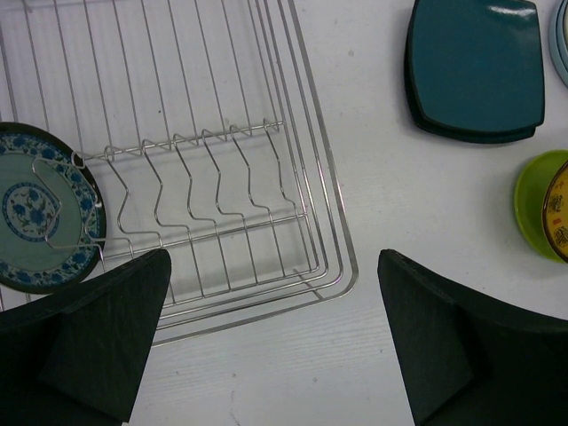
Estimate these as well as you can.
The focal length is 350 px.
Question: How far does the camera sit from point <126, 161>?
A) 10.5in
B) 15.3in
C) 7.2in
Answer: B

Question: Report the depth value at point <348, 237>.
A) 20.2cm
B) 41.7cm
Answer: B

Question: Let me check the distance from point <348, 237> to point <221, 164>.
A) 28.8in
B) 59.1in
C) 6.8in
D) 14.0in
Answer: C

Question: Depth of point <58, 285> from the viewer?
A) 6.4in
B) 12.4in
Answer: B

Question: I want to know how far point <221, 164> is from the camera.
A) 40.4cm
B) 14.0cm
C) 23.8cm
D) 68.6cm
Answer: A

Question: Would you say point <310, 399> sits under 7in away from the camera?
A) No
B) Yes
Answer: A

